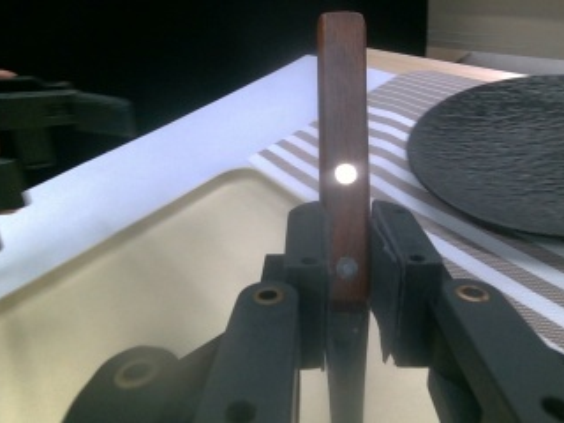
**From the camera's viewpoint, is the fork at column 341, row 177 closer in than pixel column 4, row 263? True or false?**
True

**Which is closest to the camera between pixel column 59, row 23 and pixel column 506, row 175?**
pixel column 506, row 175

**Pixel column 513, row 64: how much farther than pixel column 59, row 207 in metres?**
0.842

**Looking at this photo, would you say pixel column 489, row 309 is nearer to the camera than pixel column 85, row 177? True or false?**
True

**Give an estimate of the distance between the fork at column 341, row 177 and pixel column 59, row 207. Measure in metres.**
0.427

